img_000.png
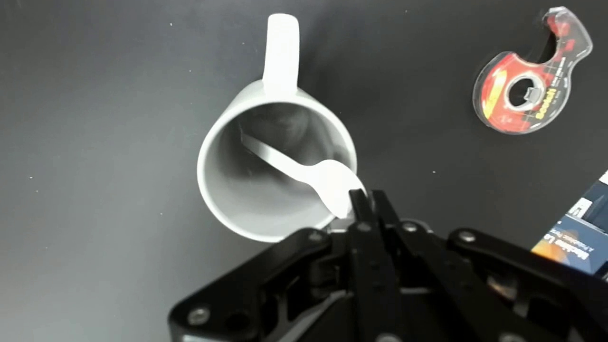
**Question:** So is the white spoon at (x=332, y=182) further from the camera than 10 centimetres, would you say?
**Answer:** Yes.

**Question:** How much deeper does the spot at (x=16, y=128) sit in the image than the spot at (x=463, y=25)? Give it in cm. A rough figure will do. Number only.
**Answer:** 7

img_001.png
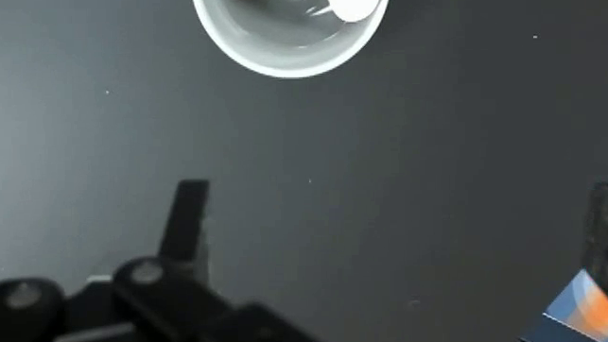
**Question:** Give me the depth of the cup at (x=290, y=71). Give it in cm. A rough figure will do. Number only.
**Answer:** 30

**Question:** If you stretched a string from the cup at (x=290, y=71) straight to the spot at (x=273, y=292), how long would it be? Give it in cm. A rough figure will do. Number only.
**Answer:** 25

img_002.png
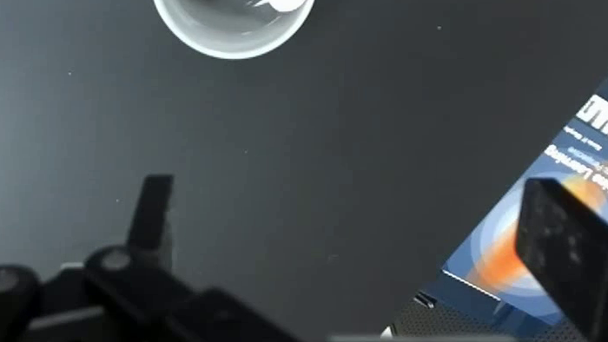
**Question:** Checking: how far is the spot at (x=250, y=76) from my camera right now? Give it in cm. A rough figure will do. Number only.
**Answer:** 47

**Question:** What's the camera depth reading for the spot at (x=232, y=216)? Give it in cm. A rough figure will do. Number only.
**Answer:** 52

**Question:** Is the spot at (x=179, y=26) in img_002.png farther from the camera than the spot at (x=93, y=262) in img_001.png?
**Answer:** No.

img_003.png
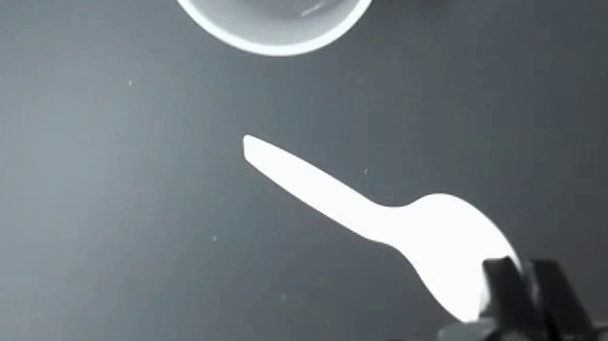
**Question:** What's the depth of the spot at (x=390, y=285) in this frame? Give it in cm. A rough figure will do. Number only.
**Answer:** 49

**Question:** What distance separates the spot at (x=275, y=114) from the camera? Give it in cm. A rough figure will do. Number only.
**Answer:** 45

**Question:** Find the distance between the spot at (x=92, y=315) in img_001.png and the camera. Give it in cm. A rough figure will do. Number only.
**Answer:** 11

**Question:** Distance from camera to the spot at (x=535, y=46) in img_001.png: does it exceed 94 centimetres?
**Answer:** No.

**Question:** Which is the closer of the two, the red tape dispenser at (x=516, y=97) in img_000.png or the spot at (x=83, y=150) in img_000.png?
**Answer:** red tape dispenser at (x=516, y=97) in img_000.png

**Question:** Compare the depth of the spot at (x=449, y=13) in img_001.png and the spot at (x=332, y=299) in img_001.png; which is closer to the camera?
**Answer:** spot at (x=449, y=13) in img_001.png

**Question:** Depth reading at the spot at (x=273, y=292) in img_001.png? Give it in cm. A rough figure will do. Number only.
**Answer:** 51

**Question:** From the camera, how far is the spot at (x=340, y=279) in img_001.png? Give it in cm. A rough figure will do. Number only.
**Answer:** 50

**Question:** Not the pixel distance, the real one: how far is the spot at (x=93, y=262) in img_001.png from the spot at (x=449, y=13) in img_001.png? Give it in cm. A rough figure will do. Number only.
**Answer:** 30

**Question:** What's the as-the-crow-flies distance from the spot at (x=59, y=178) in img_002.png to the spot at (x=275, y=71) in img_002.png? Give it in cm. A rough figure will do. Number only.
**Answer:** 19

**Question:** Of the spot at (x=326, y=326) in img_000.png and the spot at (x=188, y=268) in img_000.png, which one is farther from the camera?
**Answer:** spot at (x=188, y=268) in img_000.png

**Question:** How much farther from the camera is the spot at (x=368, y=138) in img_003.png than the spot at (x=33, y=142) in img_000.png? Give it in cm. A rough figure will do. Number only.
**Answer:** 11

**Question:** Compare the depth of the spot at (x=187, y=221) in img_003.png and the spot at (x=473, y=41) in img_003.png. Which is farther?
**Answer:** spot at (x=187, y=221) in img_003.png

